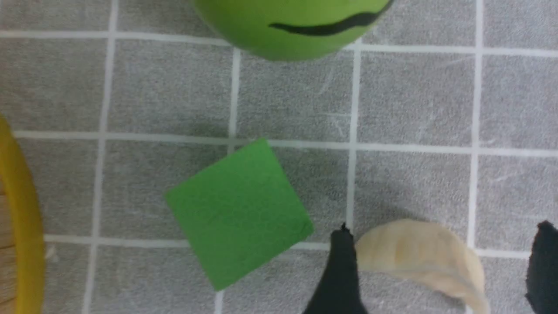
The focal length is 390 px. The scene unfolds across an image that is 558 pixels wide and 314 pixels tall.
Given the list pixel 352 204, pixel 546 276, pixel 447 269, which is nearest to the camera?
pixel 546 276

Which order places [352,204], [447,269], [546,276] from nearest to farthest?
1. [546,276]
2. [447,269]
3. [352,204]

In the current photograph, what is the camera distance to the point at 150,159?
6.11 inches

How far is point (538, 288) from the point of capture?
0.343ft

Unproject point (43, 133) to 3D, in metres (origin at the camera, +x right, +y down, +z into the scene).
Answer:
(-0.095, -0.012, 0.155)

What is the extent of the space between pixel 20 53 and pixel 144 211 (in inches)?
3.17

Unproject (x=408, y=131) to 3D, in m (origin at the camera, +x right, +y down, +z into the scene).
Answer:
(0.049, -0.013, 0.159)

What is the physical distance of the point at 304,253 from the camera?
6.08 inches

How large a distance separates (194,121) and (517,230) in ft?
0.443

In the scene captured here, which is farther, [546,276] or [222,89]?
[222,89]

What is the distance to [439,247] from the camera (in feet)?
0.454

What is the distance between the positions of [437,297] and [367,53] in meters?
0.100

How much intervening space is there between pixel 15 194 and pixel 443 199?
16.0 centimetres

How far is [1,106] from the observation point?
0.155 m

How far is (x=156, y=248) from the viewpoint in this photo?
0.500ft

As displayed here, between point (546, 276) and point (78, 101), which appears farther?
point (78, 101)

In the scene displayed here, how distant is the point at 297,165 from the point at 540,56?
0.109 metres

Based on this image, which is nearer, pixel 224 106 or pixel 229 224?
pixel 229 224

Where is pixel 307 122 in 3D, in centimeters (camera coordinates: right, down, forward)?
(0.8, -1.7, 15.8)

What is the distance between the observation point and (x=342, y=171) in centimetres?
15.7

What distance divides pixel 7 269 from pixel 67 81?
0.073 m

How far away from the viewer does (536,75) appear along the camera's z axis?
0.530ft

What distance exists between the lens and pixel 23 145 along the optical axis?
0.506 ft
